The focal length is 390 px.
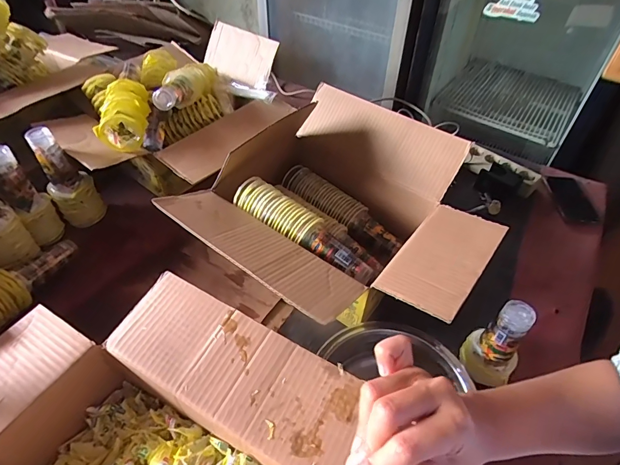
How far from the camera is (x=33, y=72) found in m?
0.882

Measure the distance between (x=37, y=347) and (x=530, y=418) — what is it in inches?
20.78

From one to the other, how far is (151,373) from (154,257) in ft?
1.110

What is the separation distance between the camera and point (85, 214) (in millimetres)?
788

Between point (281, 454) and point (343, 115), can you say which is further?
point (343, 115)

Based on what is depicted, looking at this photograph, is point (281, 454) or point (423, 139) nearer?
point (281, 454)

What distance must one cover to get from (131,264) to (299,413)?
0.477 m

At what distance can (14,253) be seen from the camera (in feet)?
2.233

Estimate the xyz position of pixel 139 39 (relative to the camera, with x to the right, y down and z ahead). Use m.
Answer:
(-0.509, -0.577, 1.161)

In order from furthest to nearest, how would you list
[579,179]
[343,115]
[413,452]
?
1. [579,179]
2. [343,115]
3. [413,452]

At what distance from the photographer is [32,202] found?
716mm

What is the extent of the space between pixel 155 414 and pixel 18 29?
0.871m

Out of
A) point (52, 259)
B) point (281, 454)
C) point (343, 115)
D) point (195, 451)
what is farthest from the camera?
point (343, 115)

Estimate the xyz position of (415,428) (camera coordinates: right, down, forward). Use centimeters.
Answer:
(5.7, 10.5, 20.9)

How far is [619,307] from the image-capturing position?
3.432ft

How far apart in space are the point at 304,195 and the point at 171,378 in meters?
0.450

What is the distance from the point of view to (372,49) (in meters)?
1.222

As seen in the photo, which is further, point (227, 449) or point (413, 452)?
point (227, 449)

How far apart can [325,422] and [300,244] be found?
0.283 m

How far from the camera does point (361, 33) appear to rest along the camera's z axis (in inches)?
49.08

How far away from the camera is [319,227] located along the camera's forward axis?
628mm

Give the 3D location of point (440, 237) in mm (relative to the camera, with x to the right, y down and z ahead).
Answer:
(207, 7, 617)

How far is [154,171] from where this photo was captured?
0.815m
